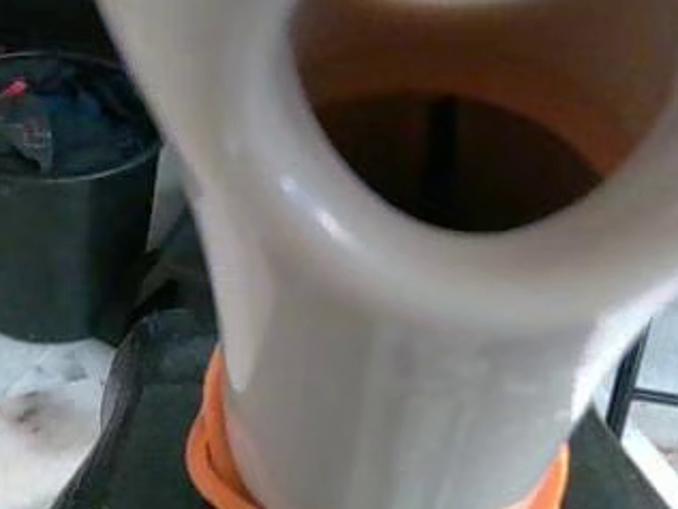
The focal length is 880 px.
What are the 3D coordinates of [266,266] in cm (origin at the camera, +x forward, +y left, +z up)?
(5.6, 0.5, -0.1)

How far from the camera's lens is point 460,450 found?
0.198ft

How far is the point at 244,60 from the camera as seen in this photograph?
5.3cm

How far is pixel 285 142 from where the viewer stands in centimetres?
5.5

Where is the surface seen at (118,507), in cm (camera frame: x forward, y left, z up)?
(6.2, 1.6, -1.9)

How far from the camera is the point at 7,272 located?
3.138ft

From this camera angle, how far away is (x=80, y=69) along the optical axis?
3.329 ft

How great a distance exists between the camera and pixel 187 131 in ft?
0.184

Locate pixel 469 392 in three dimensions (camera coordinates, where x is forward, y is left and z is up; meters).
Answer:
(0.058, -0.009, -0.009)

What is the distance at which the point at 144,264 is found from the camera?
3.389ft

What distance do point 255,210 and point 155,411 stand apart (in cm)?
2.7

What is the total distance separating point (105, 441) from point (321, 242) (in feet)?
0.102

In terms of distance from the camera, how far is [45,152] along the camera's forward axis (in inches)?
35.43

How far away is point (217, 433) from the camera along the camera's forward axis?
6.0 centimetres

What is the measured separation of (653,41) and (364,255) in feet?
0.085

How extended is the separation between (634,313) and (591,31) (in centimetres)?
2.1
